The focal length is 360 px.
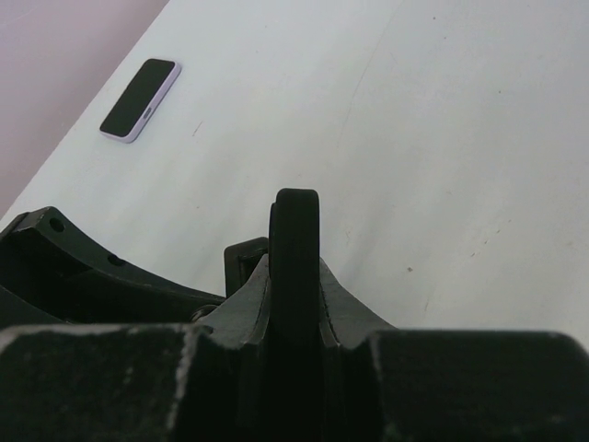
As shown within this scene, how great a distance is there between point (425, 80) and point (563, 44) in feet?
0.471

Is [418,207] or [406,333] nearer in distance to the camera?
[406,333]

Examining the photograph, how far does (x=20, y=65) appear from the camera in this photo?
1.815ft

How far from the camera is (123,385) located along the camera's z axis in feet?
0.103

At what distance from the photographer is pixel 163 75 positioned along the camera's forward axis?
0.551m

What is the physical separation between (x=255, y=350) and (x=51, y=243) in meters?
0.147

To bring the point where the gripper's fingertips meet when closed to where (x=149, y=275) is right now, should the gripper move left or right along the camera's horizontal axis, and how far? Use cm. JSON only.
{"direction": "left", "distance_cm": 8.0}

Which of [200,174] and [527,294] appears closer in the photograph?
[527,294]

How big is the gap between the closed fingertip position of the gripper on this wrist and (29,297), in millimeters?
114

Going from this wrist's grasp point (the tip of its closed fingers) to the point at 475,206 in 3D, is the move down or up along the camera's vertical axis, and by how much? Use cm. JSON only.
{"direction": "up", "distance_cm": 3.3}

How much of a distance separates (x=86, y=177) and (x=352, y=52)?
1.385 feet

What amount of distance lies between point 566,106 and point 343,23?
0.294 meters

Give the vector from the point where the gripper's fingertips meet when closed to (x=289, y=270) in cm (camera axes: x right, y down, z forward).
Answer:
(-0.1, -0.4, -4.9)

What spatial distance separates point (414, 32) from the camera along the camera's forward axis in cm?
45.0

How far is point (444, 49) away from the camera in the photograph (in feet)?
1.402

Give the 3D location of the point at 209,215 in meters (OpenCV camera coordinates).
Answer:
(-0.108, -0.011, 0.436)

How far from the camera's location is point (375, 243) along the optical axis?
0.361m

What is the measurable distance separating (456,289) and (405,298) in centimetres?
4.5

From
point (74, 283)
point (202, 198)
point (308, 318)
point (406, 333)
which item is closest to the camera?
point (406, 333)

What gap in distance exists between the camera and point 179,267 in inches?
16.54

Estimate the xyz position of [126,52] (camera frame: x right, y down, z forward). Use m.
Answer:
(-0.324, -0.323, 0.670)

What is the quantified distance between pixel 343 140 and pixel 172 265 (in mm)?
249

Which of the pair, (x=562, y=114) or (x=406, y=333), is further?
(x=562, y=114)

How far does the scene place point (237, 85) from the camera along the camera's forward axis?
0.509 meters

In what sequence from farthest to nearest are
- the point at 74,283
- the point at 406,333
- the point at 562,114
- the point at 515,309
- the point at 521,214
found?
the point at 562,114
the point at 521,214
the point at 515,309
the point at 74,283
the point at 406,333

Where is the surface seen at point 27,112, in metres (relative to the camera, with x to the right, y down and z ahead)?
(-0.443, -0.181, 0.580)

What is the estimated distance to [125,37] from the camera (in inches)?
26.04
